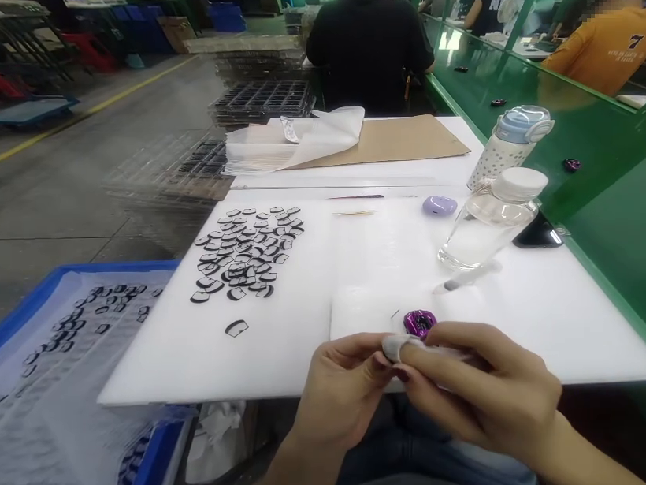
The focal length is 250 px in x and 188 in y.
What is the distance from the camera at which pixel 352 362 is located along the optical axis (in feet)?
0.615

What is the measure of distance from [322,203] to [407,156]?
0.296 meters

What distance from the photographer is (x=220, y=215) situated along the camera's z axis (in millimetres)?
475

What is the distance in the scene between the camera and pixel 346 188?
509 millimetres

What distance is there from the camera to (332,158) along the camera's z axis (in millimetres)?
601

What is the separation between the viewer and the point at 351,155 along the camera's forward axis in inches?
23.95

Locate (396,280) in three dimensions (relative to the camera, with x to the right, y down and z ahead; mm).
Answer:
(99, 67, 318)

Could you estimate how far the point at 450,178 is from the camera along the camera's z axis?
20.12 inches

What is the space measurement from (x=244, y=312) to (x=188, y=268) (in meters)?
0.129

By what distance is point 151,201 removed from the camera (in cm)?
98.4

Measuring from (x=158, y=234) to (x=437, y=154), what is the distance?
1.061m

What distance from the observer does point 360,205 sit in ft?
1.477

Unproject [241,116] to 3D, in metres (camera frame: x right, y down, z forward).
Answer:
(-0.330, -0.709, 1.182)

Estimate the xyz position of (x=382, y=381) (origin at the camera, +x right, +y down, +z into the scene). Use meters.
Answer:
(0.042, 0.128, 0.165)

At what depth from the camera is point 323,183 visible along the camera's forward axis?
53.5 cm
